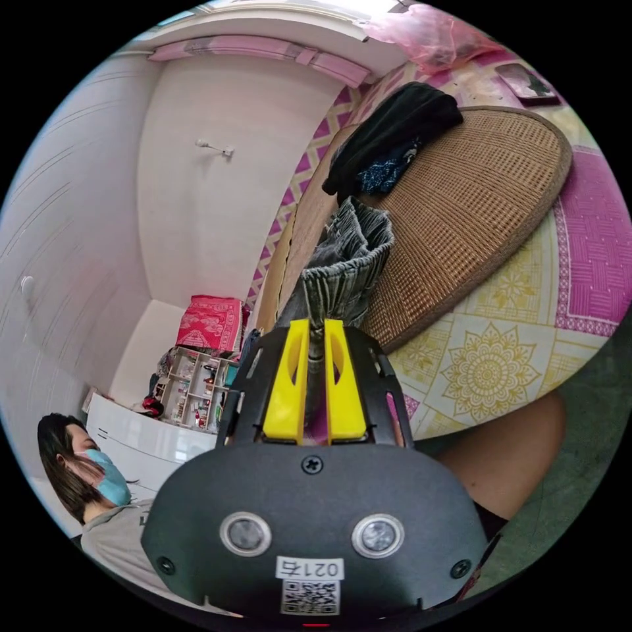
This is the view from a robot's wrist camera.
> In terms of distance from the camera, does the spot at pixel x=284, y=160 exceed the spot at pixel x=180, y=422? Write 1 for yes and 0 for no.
0
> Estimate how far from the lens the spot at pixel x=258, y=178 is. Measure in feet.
7.5 ft
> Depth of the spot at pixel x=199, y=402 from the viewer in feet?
11.5 ft
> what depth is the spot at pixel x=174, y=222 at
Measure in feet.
8.7 ft
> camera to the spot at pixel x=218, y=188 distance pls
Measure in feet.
7.6 ft
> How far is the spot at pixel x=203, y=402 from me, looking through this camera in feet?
11.6 ft
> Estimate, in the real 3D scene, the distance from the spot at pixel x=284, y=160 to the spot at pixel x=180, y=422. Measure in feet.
16.9 ft
